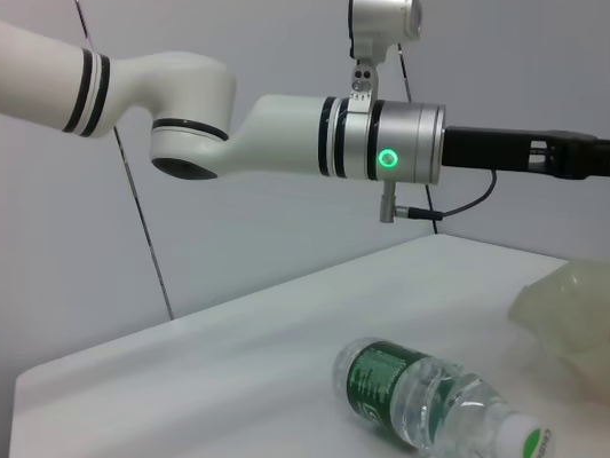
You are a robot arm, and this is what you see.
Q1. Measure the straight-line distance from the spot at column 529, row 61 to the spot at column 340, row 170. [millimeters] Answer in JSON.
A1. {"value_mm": 357}

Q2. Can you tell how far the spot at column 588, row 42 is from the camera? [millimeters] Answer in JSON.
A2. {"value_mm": 649}

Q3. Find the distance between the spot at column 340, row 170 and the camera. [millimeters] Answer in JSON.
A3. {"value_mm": 476}

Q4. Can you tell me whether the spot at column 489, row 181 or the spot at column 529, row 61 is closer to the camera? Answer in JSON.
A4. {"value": "spot at column 529, row 61"}

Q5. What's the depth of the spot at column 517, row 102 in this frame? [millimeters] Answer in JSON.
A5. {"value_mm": 768}

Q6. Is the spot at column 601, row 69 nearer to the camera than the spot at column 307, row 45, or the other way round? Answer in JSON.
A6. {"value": "spot at column 601, row 69"}

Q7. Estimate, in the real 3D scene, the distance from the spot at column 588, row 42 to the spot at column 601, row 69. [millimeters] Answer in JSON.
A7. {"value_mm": 28}

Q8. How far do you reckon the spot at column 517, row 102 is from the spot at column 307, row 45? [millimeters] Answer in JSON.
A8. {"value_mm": 297}

